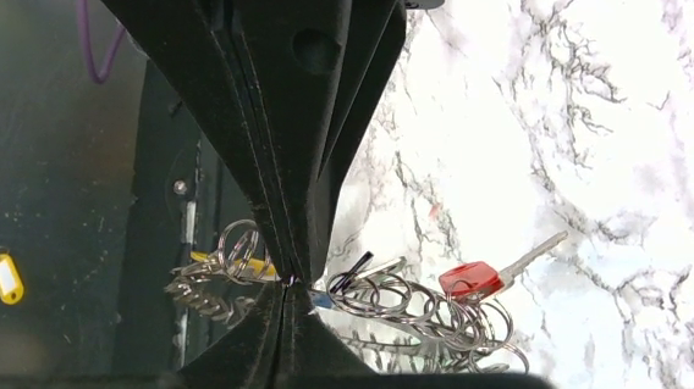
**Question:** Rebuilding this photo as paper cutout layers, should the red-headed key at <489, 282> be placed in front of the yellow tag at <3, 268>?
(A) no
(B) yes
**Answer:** (B)

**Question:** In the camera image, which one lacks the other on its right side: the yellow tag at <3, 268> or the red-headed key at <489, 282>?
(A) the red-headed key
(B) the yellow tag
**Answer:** (A)

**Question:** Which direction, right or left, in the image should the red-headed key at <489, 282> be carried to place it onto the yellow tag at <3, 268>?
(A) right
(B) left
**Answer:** (B)

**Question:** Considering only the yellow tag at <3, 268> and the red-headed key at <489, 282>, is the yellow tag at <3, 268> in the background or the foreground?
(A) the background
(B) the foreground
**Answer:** (A)

